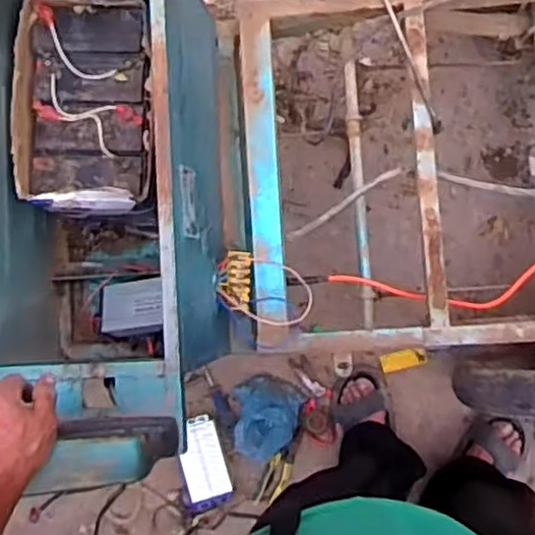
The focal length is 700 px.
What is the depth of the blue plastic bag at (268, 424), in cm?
146.6
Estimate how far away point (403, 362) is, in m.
1.453
